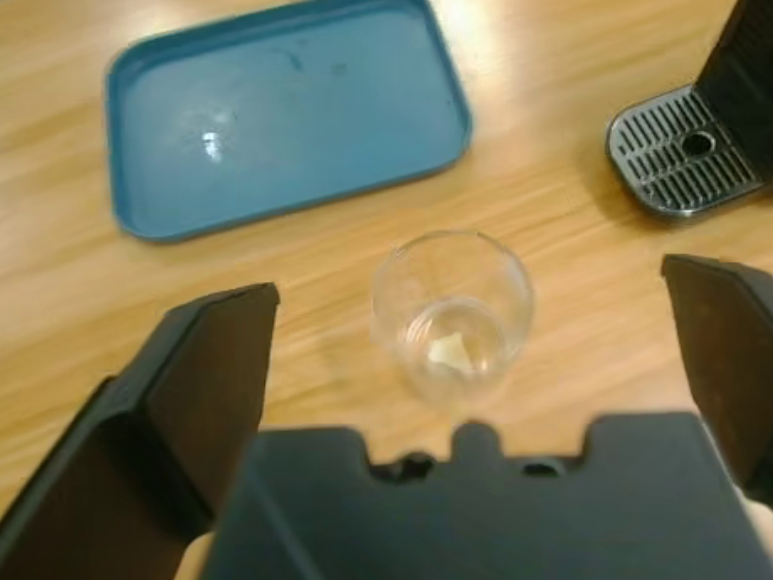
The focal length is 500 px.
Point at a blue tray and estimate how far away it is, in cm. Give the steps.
Pixel: (273, 111)
Endpoints: (109, 153), (451, 65)
Apparent span = √((451 − 109)² + (153 − 65)²) = 353 px
True span ≈ 24.2 cm
Distance = focal length × true span / apparent span = 500 × 24.2 / 353 = 34.3 cm
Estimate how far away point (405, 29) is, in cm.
37.1
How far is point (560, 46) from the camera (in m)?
0.366
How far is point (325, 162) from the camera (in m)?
0.335
